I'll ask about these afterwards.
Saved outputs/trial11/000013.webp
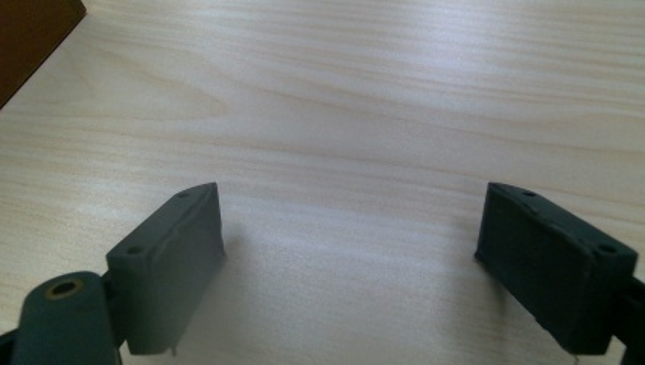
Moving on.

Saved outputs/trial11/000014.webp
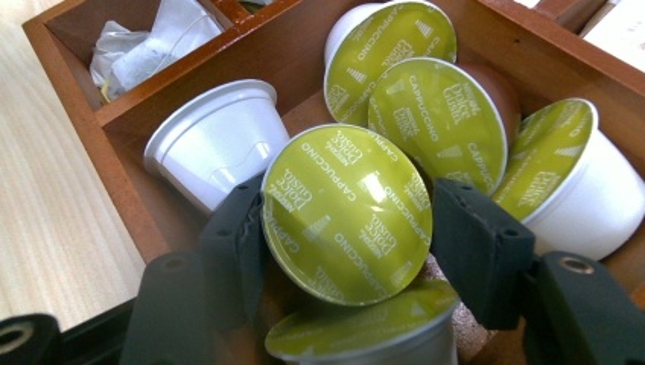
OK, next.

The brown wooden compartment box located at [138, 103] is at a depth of 0.10 m.
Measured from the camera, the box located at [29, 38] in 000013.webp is 0.14 m away.
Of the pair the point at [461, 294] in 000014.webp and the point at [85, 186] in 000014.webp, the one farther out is the point at [85, 186] in 000014.webp.
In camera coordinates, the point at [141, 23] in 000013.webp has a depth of 0.16 m.
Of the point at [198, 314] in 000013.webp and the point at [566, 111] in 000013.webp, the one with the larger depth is the point at [566, 111] in 000013.webp.
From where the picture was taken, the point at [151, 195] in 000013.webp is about 0.12 m away.
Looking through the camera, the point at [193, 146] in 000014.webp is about 0.10 m away.
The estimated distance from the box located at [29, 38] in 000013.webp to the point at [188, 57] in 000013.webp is 0.07 m.
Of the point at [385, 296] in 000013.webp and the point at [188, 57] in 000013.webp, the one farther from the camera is the point at [188, 57] in 000013.webp.
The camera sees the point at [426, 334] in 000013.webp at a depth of 0.10 m.
